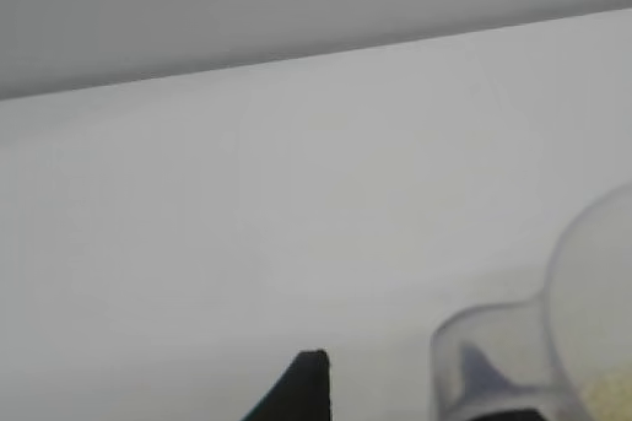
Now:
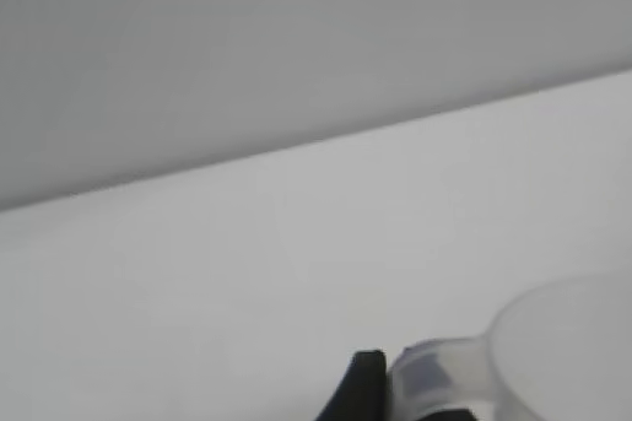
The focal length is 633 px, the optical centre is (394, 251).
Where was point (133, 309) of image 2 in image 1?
[219, 210]
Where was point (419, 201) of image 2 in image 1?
[507, 136]
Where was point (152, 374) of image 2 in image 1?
[233, 270]
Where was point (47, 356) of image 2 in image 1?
[138, 243]
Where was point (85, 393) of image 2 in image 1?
[170, 280]
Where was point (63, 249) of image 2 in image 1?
[158, 150]
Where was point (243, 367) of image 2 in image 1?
[318, 273]
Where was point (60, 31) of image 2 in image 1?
out of view
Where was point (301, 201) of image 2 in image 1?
[387, 126]
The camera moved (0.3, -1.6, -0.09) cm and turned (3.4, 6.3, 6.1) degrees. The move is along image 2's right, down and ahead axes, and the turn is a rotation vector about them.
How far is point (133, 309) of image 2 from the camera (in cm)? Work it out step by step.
Same point in image 1: (219, 210)
Lens distortion: small
Without the rotation = (219, 210) rotated by (-3.4, -6.3, -6.1) degrees = (140, 270)
Disparity in y = 270 - 309 = -39 px
Pixels from centre = 270 - 251 = 19 px
Depth = (focal length * move down - pixels from centre * move ahead) / disparity = (633 * (-1.6) - 19 * (-0.09)) / (-39) = (-1012.8 - (-1.71)) / (-39) = -1011.09 / (-39) = 25.9 cm
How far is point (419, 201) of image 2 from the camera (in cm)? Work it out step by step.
Same point in image 1: (507, 136)
Lens distortion: small
Without the rotation = (507, 136) rotated by (-3.4, -6.3, -6.1) degrees = (425, 168)
Disparity in y = 168 - 201 = -33 px
Pixels from centre = 168 - 251 = -83 px
Depth = (focal length * move down - pixels from centre * move ahead) / disparity = (633 * (-1.6) - (-83) * (-0.09)) / (-33) = (-1012.8 - 7.47) / (-33) = -1020.27 / (-33) = 30.9 cm
